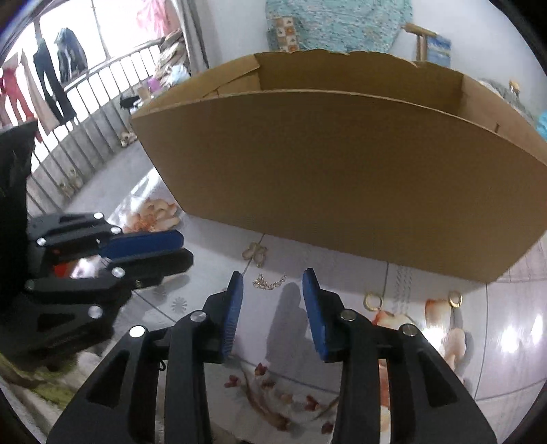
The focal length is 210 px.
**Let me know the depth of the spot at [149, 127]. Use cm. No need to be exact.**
11 centimeters from the camera.

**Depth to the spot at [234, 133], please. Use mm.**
Close to 93 millimeters.

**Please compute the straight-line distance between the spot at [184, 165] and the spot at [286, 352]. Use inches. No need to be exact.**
Approximately 6 inches.

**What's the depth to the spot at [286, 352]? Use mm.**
It's 111 millimeters away.

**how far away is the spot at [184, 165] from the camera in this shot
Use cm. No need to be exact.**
13 centimeters.

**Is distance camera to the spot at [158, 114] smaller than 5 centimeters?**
Nope

